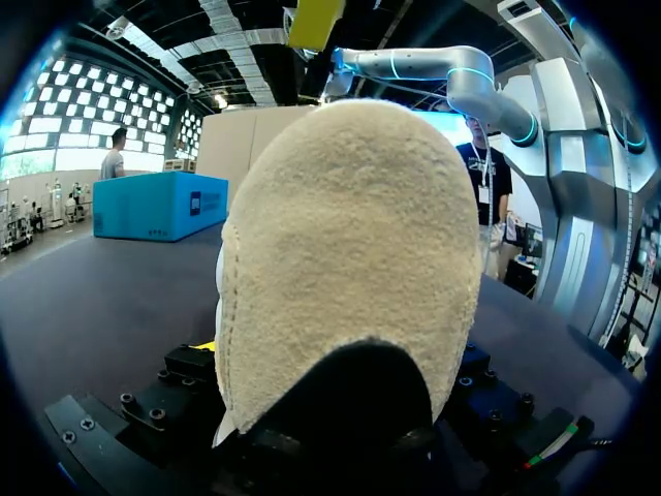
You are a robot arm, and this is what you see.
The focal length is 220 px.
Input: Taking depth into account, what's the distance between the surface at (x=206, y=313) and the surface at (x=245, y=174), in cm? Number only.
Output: 242.4
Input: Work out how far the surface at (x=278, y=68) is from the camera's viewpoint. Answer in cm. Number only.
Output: 393.4
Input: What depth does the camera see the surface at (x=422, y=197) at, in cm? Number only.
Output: 5.1
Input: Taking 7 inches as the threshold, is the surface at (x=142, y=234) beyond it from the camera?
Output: yes
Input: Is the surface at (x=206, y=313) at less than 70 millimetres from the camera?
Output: no
